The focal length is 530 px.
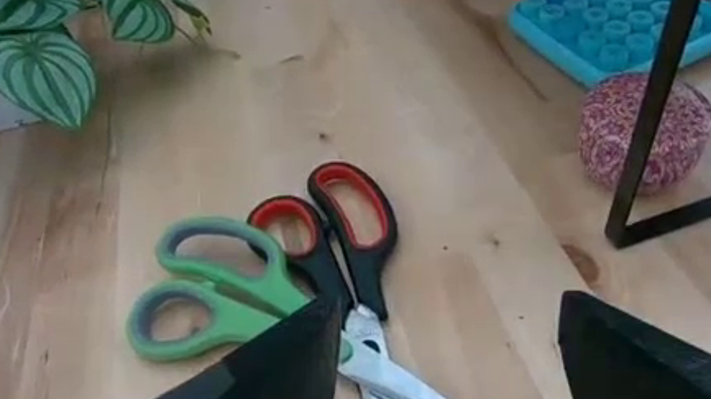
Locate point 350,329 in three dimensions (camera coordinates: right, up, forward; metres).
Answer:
(-0.002, -0.058, 0.238)

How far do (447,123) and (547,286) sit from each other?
129 millimetres

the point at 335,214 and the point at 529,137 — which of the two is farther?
the point at 529,137

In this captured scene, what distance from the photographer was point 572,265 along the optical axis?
9.77 inches

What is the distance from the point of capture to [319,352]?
8.6cm

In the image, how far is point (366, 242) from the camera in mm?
275

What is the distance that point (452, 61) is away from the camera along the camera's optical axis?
37.4cm

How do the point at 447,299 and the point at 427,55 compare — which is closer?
the point at 447,299

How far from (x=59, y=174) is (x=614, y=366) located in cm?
36.6

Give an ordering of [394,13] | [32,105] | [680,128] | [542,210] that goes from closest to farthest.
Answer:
[680,128] → [542,210] → [32,105] → [394,13]

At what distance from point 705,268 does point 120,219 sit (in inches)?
12.34

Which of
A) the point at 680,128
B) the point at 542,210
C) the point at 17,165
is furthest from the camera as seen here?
the point at 17,165

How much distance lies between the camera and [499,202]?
0.282 m

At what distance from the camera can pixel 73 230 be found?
0.322m

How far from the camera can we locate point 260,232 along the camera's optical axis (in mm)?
271

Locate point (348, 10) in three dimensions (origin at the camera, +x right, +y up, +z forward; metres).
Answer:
(-0.004, 0.154, 0.443)

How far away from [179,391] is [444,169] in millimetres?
253

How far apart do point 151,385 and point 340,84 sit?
22.6 cm

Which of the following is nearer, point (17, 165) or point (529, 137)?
point (529, 137)

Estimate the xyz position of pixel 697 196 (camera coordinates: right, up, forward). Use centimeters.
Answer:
(17.7, 0.2, 26.2)

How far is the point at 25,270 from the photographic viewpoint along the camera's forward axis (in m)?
0.307

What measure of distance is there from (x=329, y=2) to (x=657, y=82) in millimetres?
328

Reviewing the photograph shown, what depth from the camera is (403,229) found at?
0.281 metres
